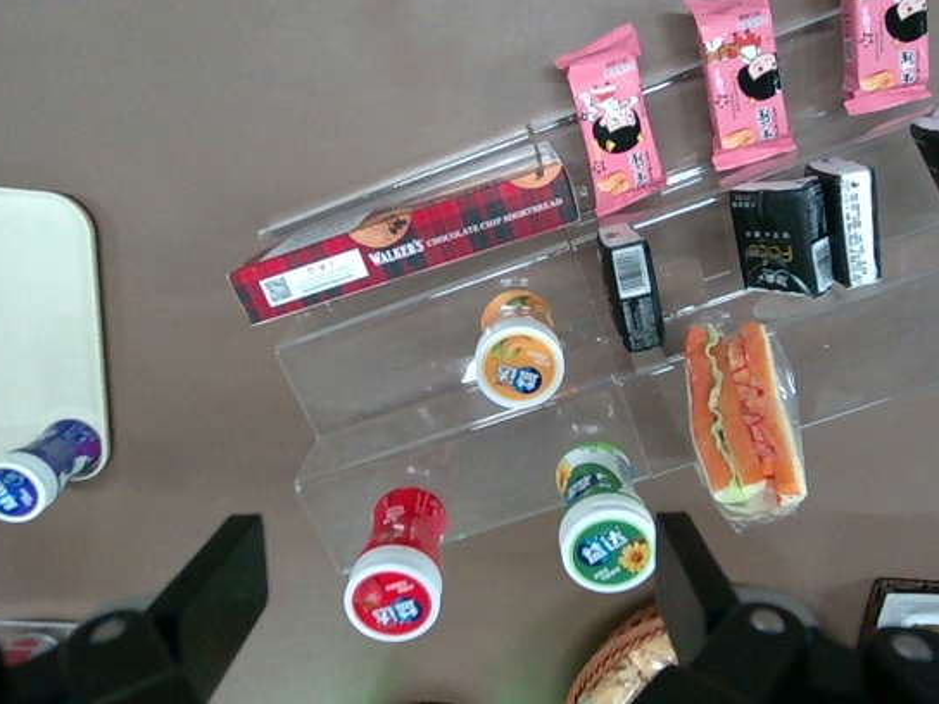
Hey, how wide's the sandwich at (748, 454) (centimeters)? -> 4.8 centimeters
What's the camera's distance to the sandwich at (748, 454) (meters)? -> 0.337 meters
